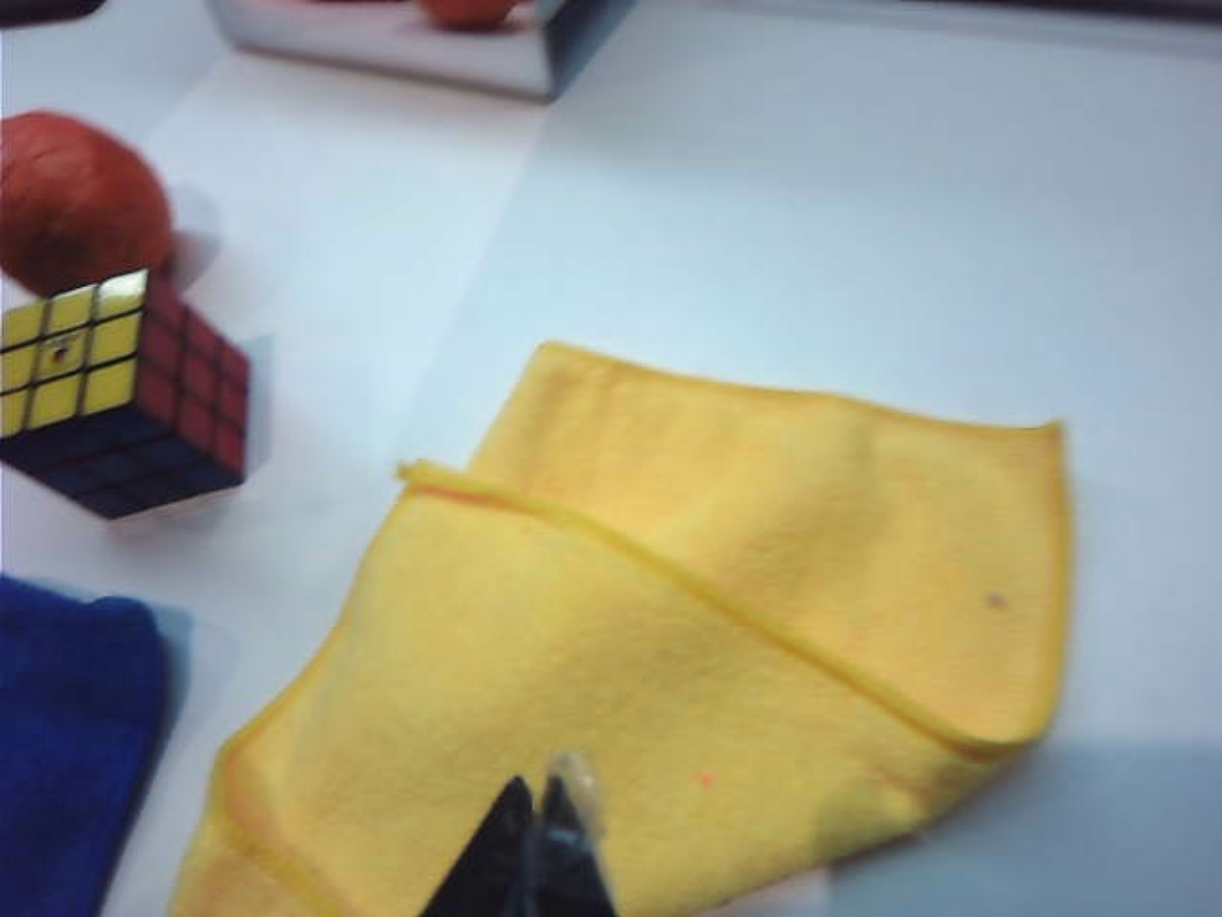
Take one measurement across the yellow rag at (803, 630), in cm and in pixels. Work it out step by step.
True span ≈ 20.6 cm
Edge pixels: (335, 630), (1064, 630)
Span in the image = 1064 - 335 = 729 px
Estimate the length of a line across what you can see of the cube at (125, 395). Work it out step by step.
True span ≈ 8.6 cm
Edge pixels: (125, 276), (125, 514)
Span in the image = 514 - 276 = 238 px
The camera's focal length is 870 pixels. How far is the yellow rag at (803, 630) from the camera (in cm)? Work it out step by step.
Distance = focal length * true span / span in the image = 870 * 20.6 / 729 = 24.6 cm
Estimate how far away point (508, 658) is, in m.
0.230
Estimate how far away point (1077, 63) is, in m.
0.319
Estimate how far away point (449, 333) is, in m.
0.325
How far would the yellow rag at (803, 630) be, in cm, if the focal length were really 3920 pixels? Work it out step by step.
Distance = focal length * true span / span in the image = 3920 * 20.6 / 729 = 110.8 cm
